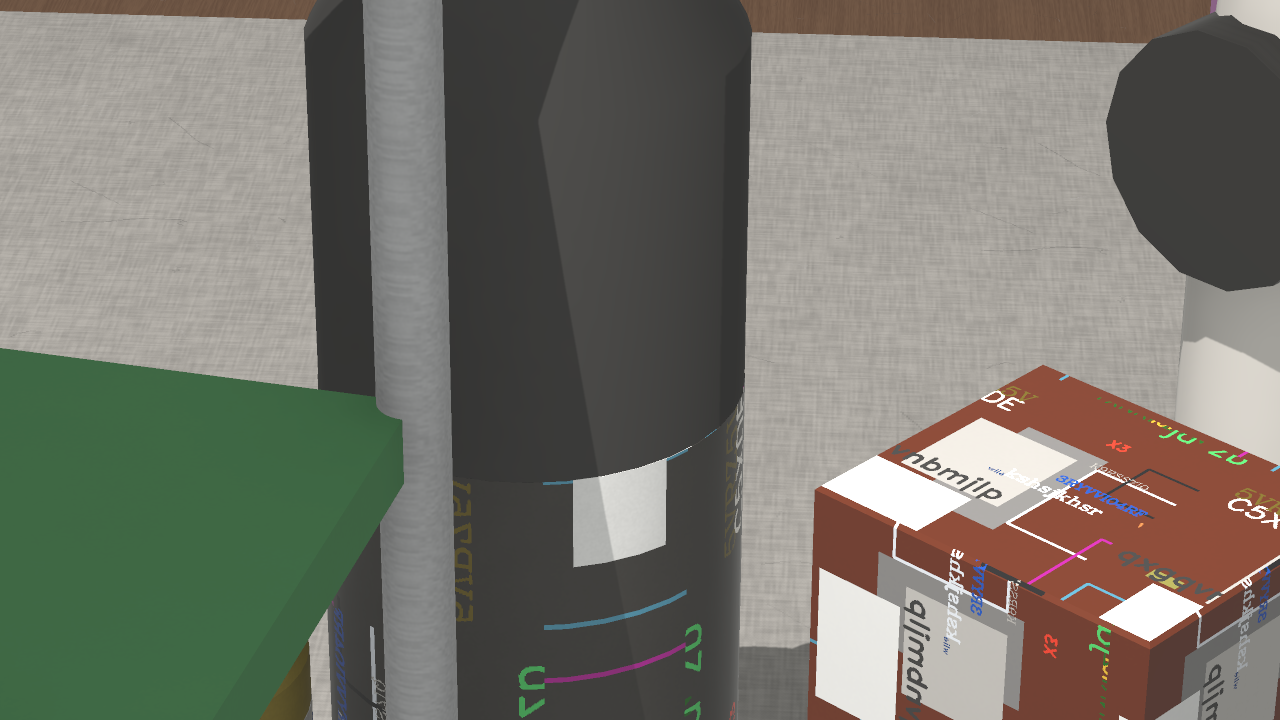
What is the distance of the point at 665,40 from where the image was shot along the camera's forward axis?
704mm

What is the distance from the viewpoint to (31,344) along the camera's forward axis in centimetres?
110.9

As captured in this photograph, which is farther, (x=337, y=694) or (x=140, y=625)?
(x=337, y=694)

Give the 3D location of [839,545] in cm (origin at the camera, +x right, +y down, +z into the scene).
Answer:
(3.5, 3.2, 64.6)

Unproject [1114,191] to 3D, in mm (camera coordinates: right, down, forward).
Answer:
(153, -54, 1204)

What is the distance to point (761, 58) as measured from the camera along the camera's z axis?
1.295m

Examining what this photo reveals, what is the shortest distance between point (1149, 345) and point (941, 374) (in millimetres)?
66

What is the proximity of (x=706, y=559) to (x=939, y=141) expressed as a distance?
0.495 m

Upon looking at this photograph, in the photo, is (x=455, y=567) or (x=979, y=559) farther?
(x=455, y=567)

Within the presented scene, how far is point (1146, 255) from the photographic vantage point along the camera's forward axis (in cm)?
116.4

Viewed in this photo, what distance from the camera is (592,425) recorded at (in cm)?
72.7

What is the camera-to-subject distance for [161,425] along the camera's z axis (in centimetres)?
68.8

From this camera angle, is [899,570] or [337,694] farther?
[337,694]

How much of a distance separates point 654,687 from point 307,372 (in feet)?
1.152

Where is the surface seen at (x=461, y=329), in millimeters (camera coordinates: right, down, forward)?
(-34, -6, 717)

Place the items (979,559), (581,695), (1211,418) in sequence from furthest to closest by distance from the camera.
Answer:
(1211,418) > (581,695) > (979,559)

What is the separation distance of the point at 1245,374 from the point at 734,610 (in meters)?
0.188

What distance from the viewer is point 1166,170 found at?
0.893 meters

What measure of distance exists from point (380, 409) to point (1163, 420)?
0.473ft

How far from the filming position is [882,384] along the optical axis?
3.575ft

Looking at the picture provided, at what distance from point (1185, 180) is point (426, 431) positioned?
0.875 ft

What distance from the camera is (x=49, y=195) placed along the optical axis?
119.7 cm

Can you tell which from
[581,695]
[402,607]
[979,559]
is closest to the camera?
[979,559]
